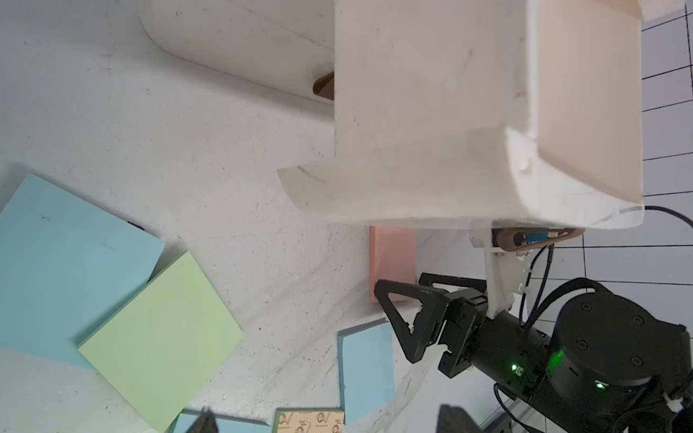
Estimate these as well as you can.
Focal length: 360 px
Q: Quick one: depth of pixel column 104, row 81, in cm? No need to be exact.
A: 21 centimetres
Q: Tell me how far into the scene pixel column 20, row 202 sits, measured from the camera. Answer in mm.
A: 171 millimetres
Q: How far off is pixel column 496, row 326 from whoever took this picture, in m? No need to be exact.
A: 0.32 metres
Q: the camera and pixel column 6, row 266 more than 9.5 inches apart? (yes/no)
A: No
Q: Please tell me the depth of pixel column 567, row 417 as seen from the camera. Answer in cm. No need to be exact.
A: 27 centimetres
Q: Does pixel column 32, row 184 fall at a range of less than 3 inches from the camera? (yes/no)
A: No
